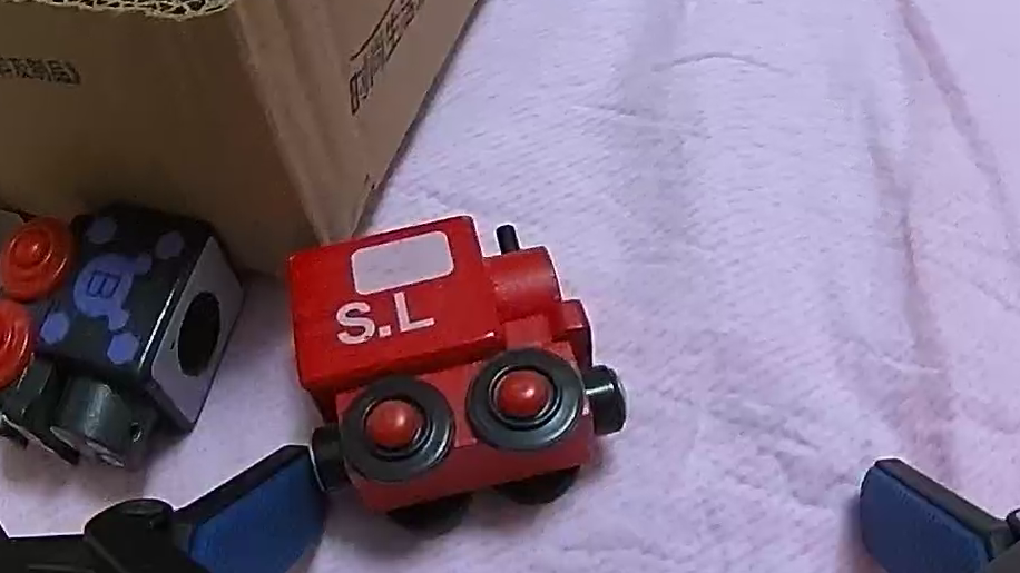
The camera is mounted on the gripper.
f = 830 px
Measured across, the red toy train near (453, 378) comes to 4.9 cm.
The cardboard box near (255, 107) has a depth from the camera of 12.2 cm.
